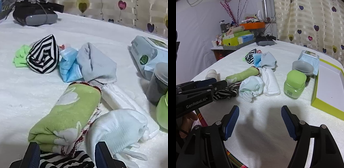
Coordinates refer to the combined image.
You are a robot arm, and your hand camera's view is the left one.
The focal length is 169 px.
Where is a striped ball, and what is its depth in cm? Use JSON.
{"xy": [43, 54], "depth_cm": 27.6}
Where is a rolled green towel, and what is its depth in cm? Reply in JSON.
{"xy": [67, 117], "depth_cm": 17.0}
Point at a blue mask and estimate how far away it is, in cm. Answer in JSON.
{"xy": [68, 68], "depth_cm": 27.0}
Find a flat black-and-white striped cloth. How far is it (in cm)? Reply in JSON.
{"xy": [63, 167], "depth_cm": 13.3}
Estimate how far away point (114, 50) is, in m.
0.408
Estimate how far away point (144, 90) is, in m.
0.293
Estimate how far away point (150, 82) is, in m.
0.270
